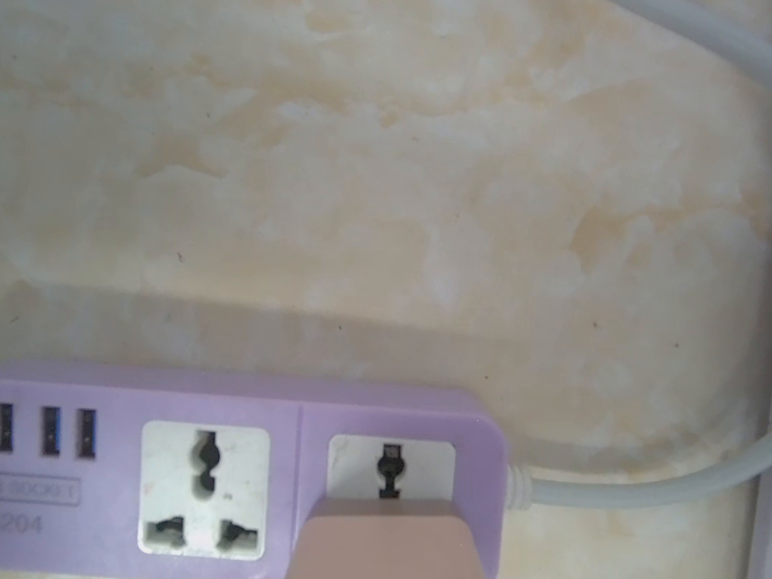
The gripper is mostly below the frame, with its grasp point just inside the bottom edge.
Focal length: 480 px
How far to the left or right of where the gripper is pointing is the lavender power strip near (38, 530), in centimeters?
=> Left by 9.1 centimeters
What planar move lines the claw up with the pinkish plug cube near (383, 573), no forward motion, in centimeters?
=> Left by 0.1 centimeters, then up by 0.5 centimeters
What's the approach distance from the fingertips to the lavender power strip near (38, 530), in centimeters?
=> 2.4 centimeters
